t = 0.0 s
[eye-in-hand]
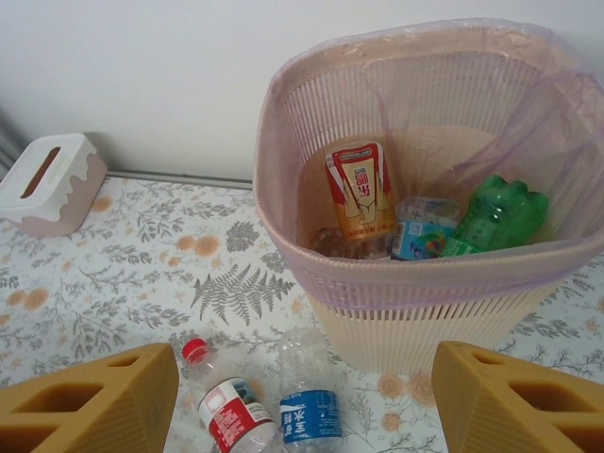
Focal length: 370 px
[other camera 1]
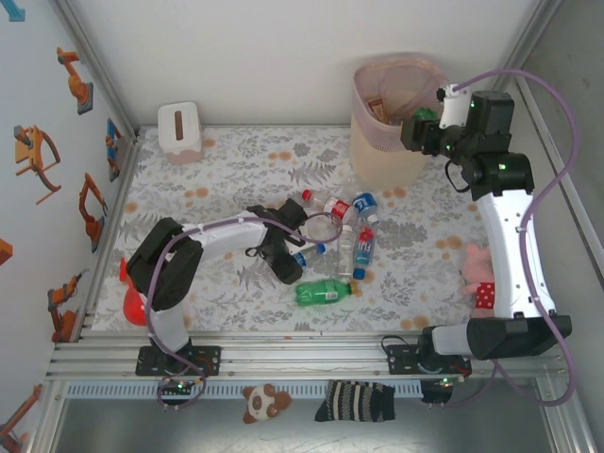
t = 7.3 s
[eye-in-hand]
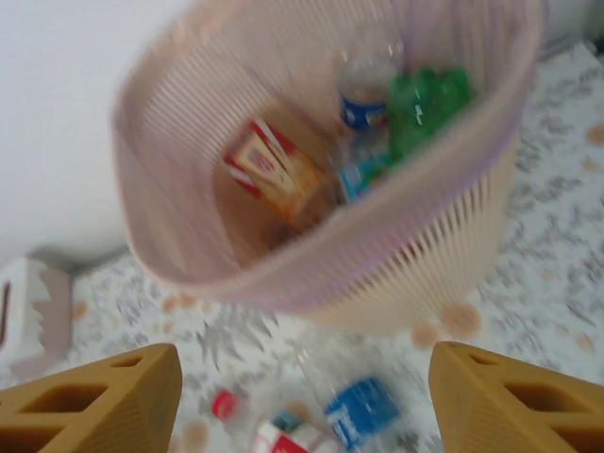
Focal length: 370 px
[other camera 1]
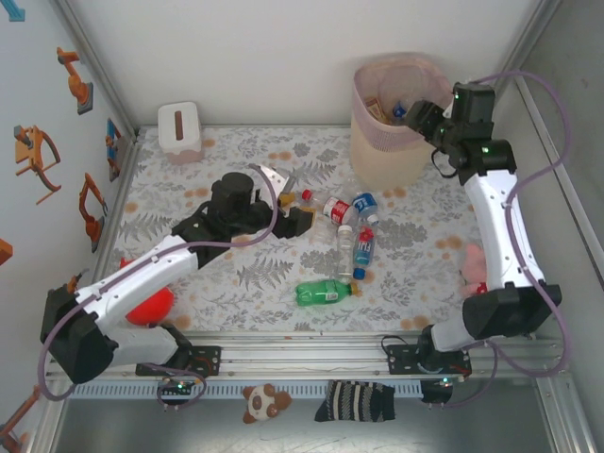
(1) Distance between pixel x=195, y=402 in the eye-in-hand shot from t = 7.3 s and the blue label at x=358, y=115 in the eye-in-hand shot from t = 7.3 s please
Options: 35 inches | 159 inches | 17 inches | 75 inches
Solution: 17 inches
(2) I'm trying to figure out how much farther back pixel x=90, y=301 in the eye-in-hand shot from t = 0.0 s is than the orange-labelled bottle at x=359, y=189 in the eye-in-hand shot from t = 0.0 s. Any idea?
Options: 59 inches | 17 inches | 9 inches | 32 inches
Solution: 9 inches
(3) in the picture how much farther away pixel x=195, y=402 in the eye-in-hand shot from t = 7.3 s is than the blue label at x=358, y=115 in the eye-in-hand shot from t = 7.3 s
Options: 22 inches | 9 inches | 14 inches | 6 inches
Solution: 6 inches
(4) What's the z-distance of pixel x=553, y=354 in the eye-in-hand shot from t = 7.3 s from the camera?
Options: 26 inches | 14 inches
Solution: 14 inches
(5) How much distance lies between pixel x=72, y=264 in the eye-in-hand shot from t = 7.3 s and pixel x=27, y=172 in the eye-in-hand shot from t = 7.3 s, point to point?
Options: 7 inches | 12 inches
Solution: 12 inches
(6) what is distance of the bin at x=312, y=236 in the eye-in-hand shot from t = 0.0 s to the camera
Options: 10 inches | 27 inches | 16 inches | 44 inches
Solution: 16 inches
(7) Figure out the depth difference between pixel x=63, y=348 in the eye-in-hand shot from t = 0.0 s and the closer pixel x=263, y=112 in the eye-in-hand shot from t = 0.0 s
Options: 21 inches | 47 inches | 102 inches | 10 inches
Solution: 10 inches
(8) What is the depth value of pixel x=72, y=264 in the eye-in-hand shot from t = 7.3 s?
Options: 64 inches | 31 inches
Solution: 31 inches
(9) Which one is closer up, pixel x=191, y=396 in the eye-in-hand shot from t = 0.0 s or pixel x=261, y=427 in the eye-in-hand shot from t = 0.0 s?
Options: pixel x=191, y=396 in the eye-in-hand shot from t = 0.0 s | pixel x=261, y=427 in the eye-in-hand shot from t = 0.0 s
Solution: pixel x=261, y=427 in the eye-in-hand shot from t = 0.0 s
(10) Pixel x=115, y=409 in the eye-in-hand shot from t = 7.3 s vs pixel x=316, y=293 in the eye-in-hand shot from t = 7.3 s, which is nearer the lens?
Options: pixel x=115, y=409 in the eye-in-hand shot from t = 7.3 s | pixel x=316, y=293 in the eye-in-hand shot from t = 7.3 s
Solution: pixel x=115, y=409 in the eye-in-hand shot from t = 7.3 s
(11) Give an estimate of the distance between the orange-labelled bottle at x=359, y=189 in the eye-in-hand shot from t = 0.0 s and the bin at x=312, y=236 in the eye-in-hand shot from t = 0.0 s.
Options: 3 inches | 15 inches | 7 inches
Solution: 3 inches
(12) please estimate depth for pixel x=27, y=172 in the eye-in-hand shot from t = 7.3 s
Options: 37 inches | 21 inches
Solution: 21 inches
